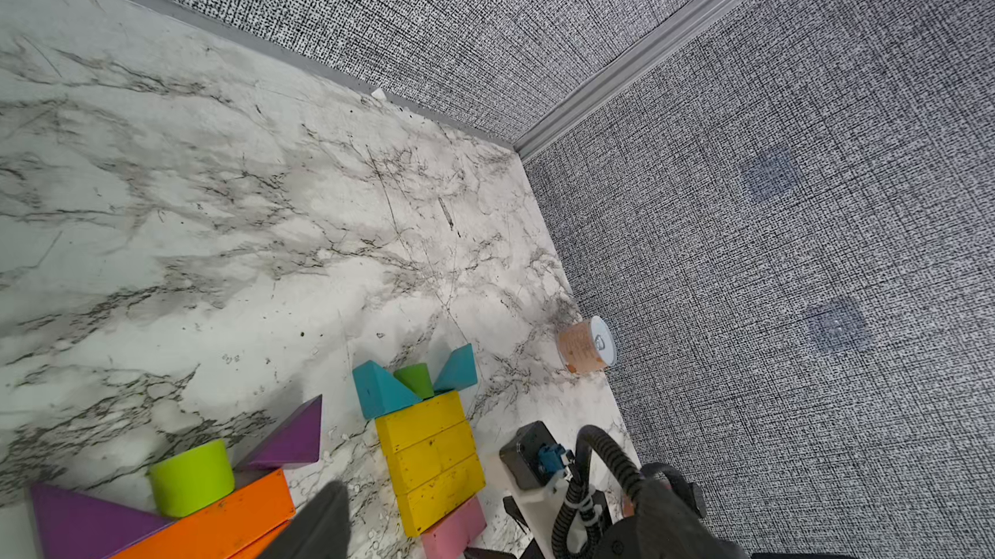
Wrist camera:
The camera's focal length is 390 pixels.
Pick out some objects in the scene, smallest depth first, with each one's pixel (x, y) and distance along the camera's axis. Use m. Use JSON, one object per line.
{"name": "lime green cylinder block", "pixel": [184, 484], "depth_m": 0.203}
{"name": "purple triangular block", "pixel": [296, 442], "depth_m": 0.242}
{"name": "teal triangular block", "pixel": [379, 394], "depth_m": 0.299}
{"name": "yellow rectangular block", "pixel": [400, 430], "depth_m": 0.316}
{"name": "green triangular block", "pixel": [416, 377], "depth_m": 0.348}
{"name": "teal triangular block", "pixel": [459, 371], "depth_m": 0.380}

